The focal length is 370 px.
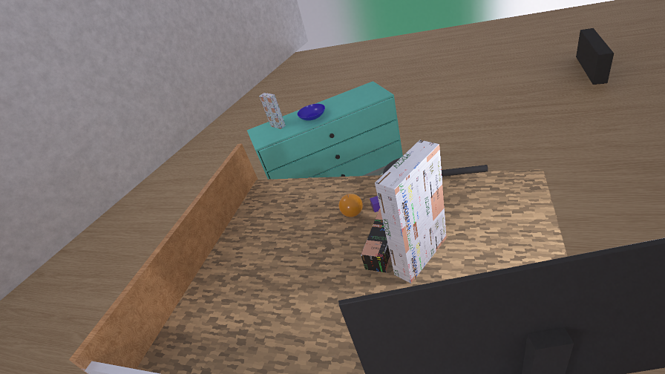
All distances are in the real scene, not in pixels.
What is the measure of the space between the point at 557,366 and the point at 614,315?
11.8 centimetres

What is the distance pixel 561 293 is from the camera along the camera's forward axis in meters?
0.51

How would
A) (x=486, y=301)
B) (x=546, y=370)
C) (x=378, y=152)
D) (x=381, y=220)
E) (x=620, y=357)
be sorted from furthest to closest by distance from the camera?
(x=378, y=152) → (x=381, y=220) → (x=620, y=357) → (x=546, y=370) → (x=486, y=301)

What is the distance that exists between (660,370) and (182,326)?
1750 mm

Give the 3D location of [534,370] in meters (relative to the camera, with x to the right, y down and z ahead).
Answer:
(0.318, 0.290, 0.588)

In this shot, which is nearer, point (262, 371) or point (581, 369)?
point (581, 369)

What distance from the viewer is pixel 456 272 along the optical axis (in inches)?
39.93

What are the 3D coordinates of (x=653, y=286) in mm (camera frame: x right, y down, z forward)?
(444, 138, 515)

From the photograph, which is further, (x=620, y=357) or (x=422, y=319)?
(x=620, y=357)

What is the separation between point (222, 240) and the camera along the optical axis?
1355 millimetres

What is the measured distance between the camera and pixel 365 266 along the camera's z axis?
108.7 cm

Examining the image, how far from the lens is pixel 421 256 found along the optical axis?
1023 millimetres

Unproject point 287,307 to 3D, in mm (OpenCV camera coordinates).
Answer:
(-128, 343, 1057)

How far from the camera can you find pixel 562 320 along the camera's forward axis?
1.820 ft

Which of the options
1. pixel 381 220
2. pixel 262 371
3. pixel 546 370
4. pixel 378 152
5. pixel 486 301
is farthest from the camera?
pixel 378 152

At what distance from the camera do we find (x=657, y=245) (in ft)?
1.52

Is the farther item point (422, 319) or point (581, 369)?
point (581, 369)

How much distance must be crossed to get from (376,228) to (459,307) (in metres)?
0.61

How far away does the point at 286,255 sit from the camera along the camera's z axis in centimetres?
121.8

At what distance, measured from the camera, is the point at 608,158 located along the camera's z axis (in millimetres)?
2371

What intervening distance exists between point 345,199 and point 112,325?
0.75 metres

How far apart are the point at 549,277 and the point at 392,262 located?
548 mm

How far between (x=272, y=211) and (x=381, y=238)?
50.0 cm
